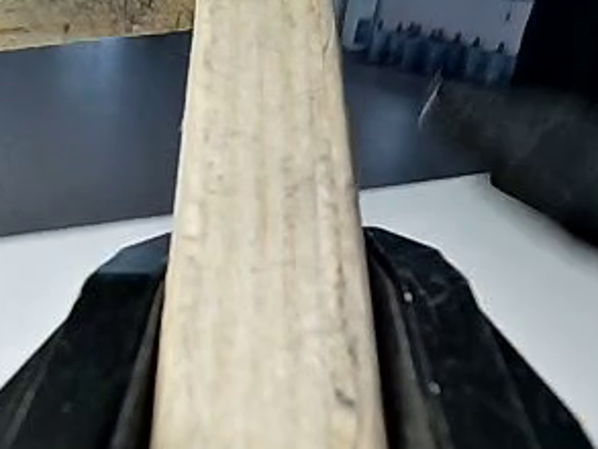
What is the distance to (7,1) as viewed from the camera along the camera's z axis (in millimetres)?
117

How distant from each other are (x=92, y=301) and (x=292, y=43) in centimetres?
4.5

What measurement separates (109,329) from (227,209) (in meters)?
0.02

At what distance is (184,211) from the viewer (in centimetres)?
7.3

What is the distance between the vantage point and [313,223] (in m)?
0.07

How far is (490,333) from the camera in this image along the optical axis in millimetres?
64

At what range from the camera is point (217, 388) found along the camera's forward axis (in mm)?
61

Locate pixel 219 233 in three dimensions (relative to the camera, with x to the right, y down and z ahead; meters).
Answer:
(-0.009, 0.001, 0.070)

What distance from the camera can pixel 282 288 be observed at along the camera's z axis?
0.215 feet

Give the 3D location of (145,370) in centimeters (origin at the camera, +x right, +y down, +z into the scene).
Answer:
(-1.5, 1.5, 6.2)

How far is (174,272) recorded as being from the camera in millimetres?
69

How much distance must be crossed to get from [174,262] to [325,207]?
0.02 m

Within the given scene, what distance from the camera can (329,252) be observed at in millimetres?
68

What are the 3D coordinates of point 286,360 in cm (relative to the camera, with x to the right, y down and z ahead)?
(-0.1, 1.3, 6.1)

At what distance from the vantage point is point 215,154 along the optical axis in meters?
0.08

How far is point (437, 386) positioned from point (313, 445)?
0.01m
